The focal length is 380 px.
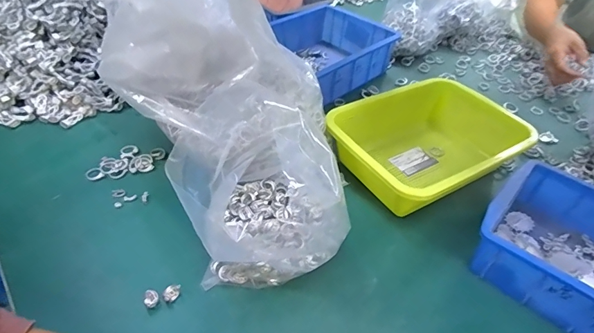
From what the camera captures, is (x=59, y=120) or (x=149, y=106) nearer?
(x=149, y=106)

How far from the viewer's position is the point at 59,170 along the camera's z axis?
1.734ft

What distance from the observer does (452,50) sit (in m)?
0.890

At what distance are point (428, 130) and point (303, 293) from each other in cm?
36.3

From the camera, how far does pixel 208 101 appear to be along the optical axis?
0.446 m

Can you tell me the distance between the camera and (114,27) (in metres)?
0.413

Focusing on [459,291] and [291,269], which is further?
[459,291]

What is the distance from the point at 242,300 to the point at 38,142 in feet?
1.321

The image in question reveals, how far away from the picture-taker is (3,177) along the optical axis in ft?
1.679

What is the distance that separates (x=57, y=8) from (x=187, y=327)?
56.0 centimetres

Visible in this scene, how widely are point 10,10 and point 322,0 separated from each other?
0.618m

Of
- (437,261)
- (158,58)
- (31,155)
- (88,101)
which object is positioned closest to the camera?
(158,58)

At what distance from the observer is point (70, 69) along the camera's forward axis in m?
0.634

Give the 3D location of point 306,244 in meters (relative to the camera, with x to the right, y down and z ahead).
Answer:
(0.010, 0.082, 0.400)

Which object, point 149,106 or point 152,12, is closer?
point 152,12

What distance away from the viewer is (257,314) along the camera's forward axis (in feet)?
1.320

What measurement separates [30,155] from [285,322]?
435mm

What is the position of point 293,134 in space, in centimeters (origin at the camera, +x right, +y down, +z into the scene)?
(-0.3, -2.8, 33.9)

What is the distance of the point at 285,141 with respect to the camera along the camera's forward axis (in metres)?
0.337

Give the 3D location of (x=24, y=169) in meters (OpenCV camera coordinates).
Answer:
(-0.372, 0.004, 0.525)

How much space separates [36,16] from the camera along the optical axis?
2.061 feet

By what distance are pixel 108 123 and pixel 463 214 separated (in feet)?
1.825

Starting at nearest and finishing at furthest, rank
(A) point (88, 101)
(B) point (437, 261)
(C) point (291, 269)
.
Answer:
(C) point (291, 269) < (B) point (437, 261) < (A) point (88, 101)
